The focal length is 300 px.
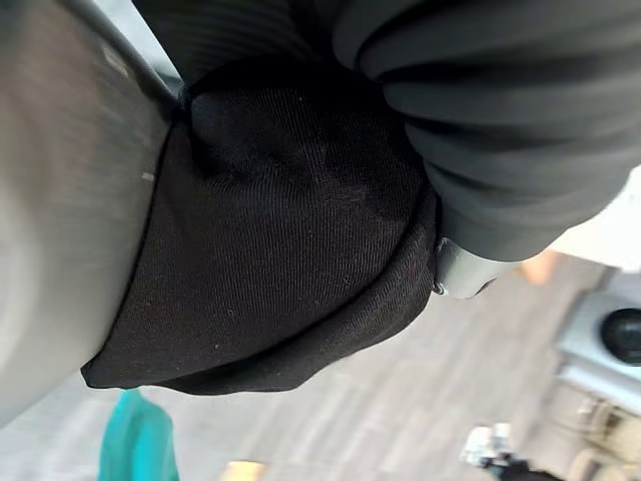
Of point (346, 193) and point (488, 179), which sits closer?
point (488, 179)

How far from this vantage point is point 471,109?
0.145 feet

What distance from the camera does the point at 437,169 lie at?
62 mm

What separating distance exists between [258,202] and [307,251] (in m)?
0.016

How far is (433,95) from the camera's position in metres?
0.047

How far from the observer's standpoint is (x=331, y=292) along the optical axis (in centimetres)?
7.7

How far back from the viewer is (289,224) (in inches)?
2.88

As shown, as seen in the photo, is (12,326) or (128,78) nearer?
(12,326)

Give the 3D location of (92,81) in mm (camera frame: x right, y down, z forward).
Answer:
(-58, -41, 74)

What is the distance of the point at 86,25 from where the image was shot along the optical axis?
0.233ft

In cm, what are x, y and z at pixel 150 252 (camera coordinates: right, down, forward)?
(-4.6, 0.1, 7.8)

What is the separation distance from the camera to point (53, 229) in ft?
0.219

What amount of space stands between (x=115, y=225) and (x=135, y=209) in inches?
0.47

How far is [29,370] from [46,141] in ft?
0.185

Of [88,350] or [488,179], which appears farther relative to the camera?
[88,350]

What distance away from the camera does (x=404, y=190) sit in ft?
0.247

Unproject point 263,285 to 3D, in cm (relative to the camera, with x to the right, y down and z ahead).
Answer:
(-1.6, 0.9, 7.6)

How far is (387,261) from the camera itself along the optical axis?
7.6 centimetres

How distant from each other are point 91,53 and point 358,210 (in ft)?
0.247

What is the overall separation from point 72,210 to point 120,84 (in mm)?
36

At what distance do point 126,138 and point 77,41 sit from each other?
0.075 feet
